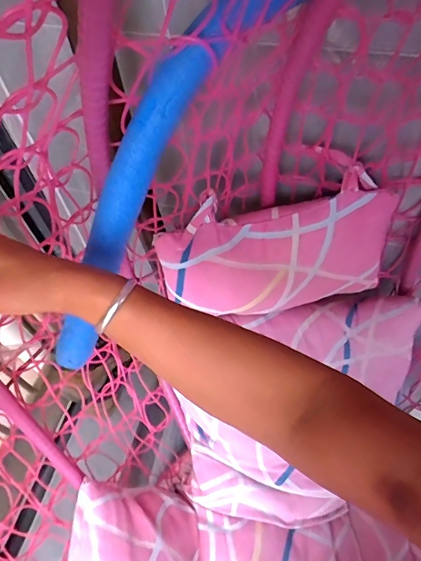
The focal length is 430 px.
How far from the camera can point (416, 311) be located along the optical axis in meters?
0.676

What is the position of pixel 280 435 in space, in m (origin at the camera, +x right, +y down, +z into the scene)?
(0.052, 0.114, 0.316)

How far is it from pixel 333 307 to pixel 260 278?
0.165m

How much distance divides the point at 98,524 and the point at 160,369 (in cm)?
40.8

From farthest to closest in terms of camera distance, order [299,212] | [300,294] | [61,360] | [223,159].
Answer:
1. [300,294]
2. [299,212]
3. [223,159]
4. [61,360]

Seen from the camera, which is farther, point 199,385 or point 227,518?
point 227,518

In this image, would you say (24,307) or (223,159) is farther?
(223,159)

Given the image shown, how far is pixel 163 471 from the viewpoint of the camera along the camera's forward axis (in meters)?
0.764

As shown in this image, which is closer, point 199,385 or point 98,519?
point 199,385

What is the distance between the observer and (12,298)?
31.0 cm

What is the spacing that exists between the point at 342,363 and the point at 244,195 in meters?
0.315

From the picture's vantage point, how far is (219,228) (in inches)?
22.74

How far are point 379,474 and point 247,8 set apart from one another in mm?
312

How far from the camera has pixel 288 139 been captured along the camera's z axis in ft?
1.751

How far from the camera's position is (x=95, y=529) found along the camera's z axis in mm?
607

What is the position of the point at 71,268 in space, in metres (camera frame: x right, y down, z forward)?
(-0.105, -0.009, 0.324)

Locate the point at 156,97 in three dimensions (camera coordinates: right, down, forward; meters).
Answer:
(-0.043, -0.146, 0.341)

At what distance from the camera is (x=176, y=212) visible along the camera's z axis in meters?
0.575

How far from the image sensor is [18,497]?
0.572 m

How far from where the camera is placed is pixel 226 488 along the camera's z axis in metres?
0.729

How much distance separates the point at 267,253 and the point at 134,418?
0.368 metres

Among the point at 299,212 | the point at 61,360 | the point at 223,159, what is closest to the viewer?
the point at 61,360

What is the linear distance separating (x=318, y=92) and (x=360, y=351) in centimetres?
42.4
